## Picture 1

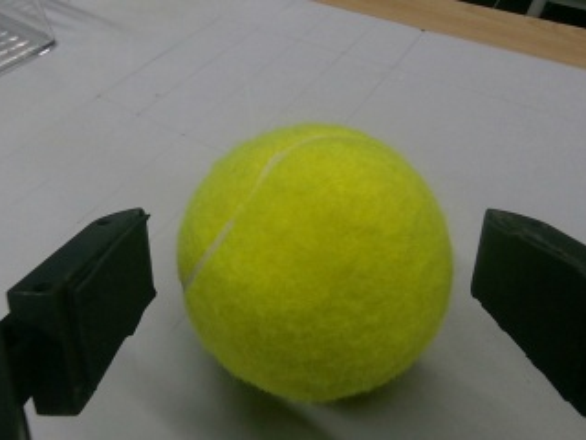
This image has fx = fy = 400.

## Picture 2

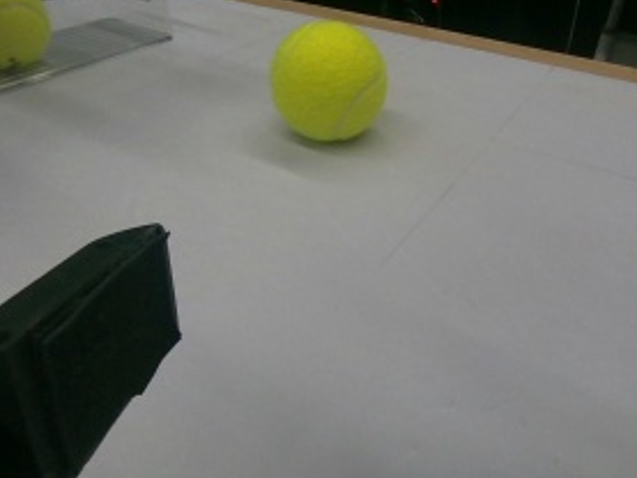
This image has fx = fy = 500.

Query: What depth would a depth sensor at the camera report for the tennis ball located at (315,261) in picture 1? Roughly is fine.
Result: The image puts the tennis ball located at (315,261) in picture 1 at a depth of 7 centimetres.
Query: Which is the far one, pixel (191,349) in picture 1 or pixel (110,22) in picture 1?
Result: For pixel (191,349) in picture 1 versus pixel (110,22) in picture 1, the deeper object is pixel (110,22) in picture 1.
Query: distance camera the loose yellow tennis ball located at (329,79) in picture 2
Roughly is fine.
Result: The camera is separated from the loose yellow tennis ball located at (329,79) in picture 2 by 25 centimetres.
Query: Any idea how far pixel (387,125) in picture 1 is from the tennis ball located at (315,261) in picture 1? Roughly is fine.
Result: The direct distance between pixel (387,125) in picture 1 and the tennis ball located at (315,261) in picture 1 works out to 13 centimetres.
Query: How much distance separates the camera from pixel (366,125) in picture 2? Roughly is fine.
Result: The z-distance from the camera to pixel (366,125) in picture 2 is 28 centimetres.
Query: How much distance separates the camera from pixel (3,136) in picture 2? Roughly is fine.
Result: Measured from the camera, pixel (3,136) in picture 2 is 31 centimetres away.
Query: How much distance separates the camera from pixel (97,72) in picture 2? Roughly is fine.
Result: Measured from the camera, pixel (97,72) in picture 2 is 39 centimetres away.
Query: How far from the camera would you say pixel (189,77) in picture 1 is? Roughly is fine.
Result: The distance between the lens and pixel (189,77) in picture 1 is 21 centimetres.
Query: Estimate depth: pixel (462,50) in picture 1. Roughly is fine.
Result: Looking through the camera, pixel (462,50) in picture 1 is about 23 centimetres away.
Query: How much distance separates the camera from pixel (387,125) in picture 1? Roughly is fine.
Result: In camera coordinates, pixel (387,125) in picture 1 has a depth of 19 centimetres.
